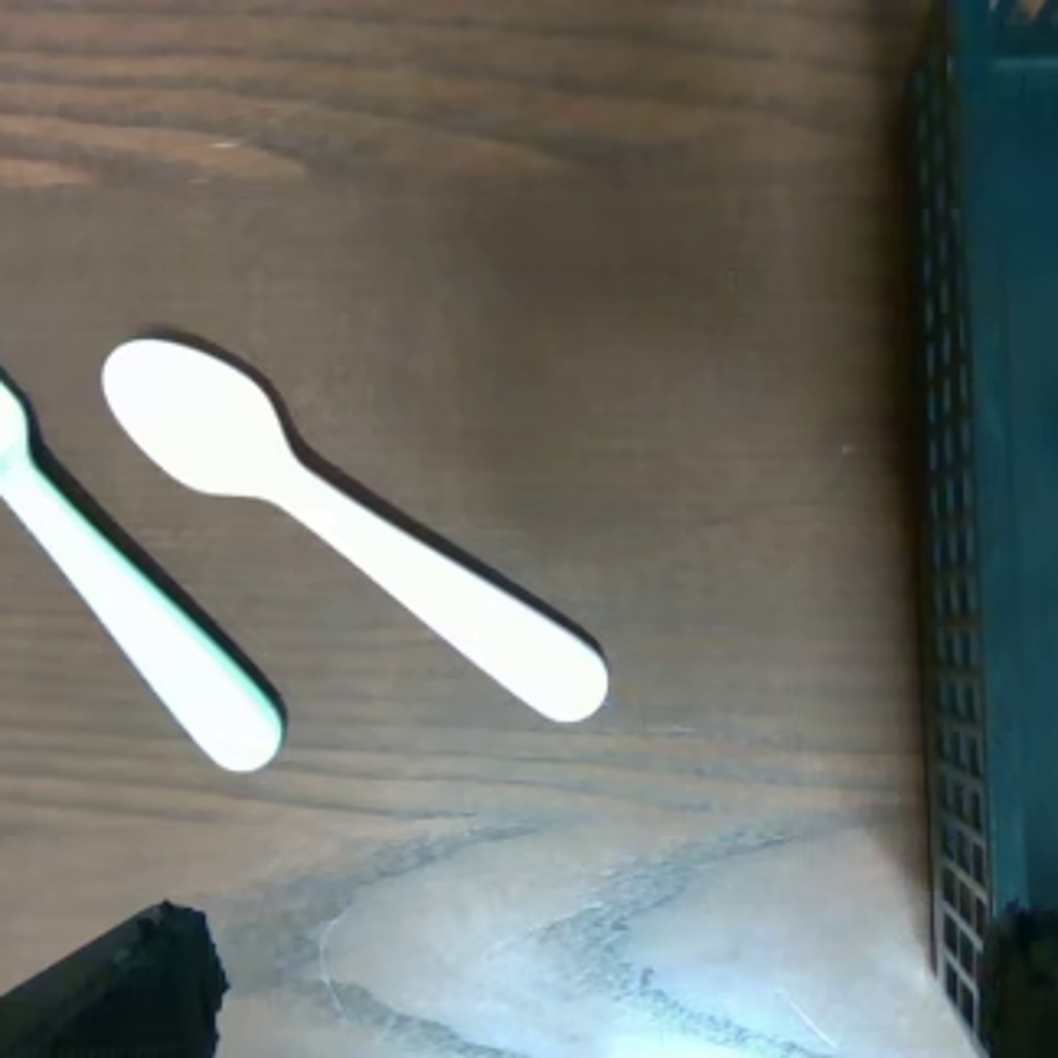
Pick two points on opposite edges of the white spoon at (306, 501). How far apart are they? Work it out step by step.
Real size: about 16.4 cm
Endpoints: (116, 353), (582, 717)
Apparent size = sqrt((582 - 116)^2 + (717 - 353)^2) = 591 px
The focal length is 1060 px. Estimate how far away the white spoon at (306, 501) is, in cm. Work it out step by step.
Depth = focal length * real size / apparent size = 1060 * 16.4 / 591 = 29.4 cm
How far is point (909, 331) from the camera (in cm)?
29.4
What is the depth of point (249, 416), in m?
0.292
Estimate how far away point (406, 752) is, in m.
0.292
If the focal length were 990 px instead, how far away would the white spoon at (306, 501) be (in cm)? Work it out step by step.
Depth = focal length * real size / apparent size = 990 * 16.4 / 591 = 27.5 cm
